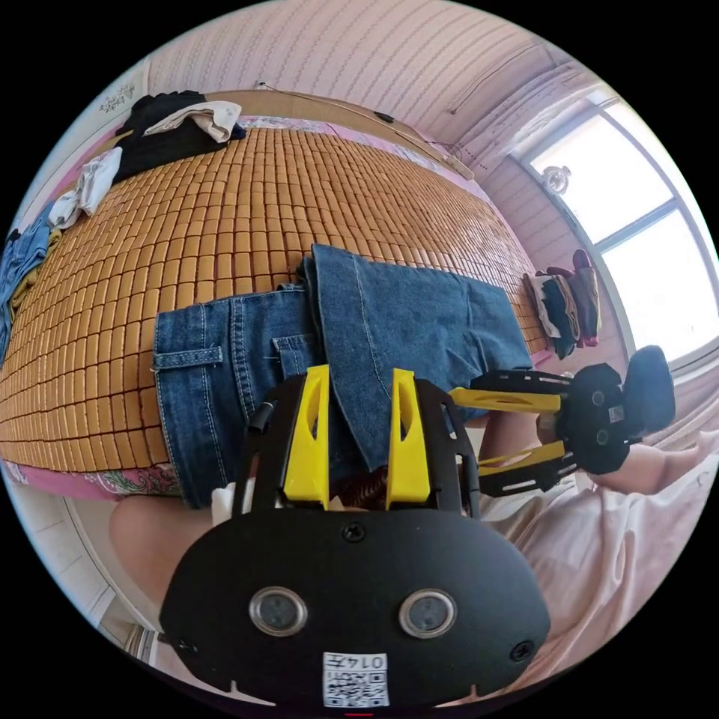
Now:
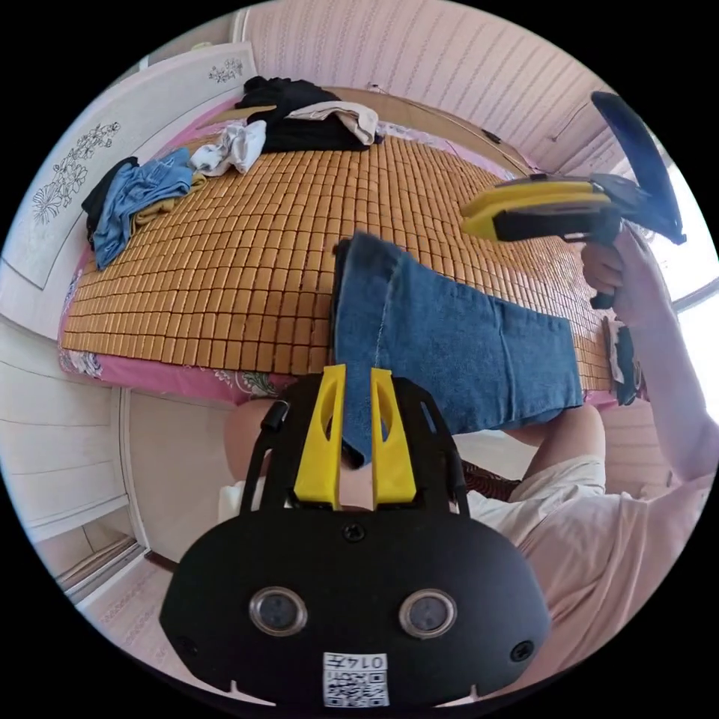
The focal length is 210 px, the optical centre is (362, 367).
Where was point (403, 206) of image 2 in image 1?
[254, 200]
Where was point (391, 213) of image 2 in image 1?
[237, 213]
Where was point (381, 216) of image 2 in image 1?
[225, 219]
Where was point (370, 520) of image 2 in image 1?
on the gripper
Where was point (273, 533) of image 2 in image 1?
on the gripper
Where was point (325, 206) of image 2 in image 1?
[157, 228]
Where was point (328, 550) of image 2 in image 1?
on the gripper
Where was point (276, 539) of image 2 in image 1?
on the gripper
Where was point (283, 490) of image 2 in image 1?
on the gripper
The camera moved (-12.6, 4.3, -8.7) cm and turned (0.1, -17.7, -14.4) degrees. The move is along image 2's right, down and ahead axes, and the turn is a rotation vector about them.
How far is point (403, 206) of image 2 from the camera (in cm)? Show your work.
Match in image 1: (254, 200)
Lens distortion: too large to triangulate
Depth ≈ 42.6 cm
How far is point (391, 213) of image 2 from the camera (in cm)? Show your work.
Match in image 1: (237, 213)
Lens distortion: too large to triangulate
Depth ≈ 41.3 cm
